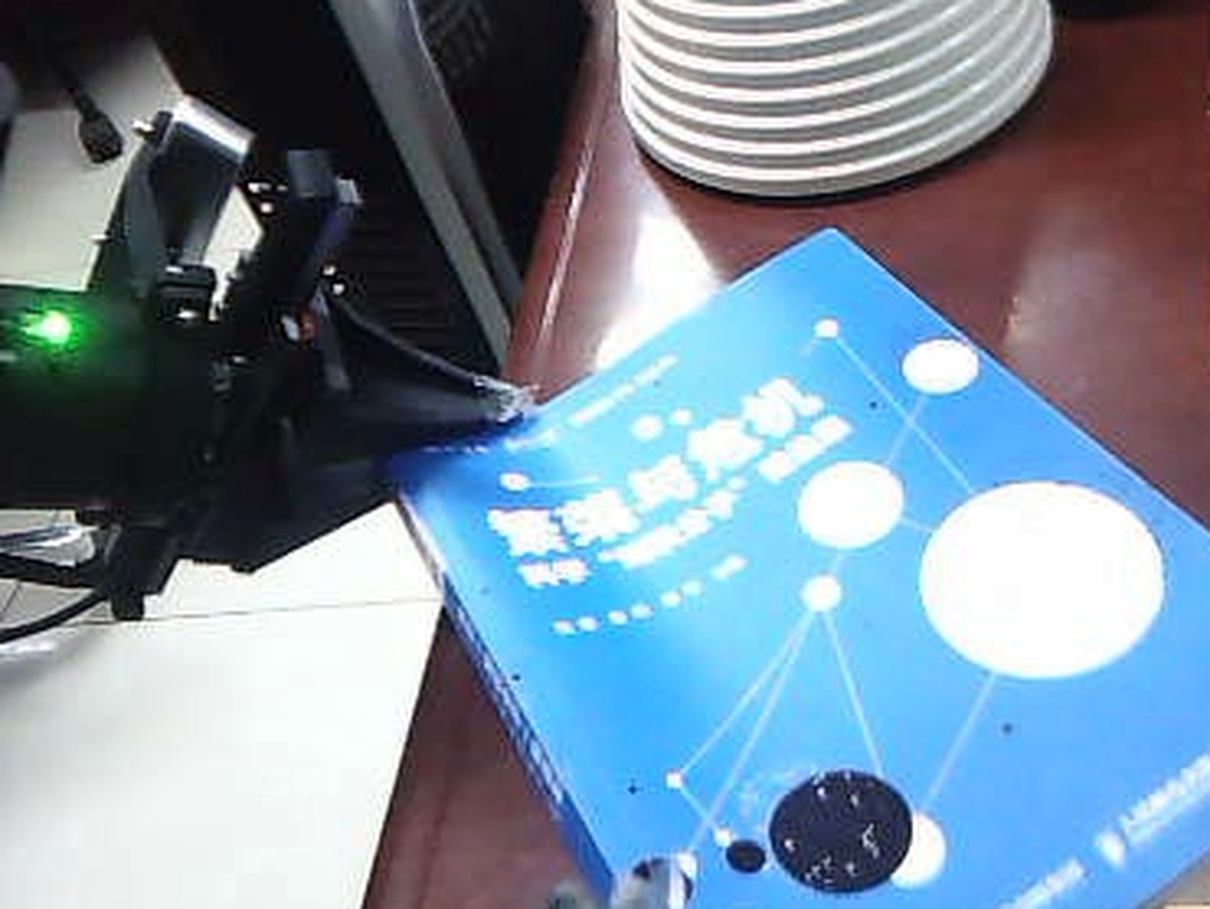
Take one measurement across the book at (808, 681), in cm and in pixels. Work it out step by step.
True size ≈ 16.6 cm
Endpoints: (570, 842), (1127, 468)
Size in the image = √((1127 − 570)² + (842 − 468)²) = 671 px
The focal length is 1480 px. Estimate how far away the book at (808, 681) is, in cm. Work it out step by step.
Depth = focal length × true size / size in the image = 1480 × 16.6 / 671 = 36.6 cm
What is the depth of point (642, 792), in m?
0.34
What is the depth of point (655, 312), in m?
0.50
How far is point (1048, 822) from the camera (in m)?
0.32
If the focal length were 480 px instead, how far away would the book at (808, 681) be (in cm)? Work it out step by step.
Depth = focal length × true size / size in the image = 480 × 16.6 / 671 = 11.9 cm
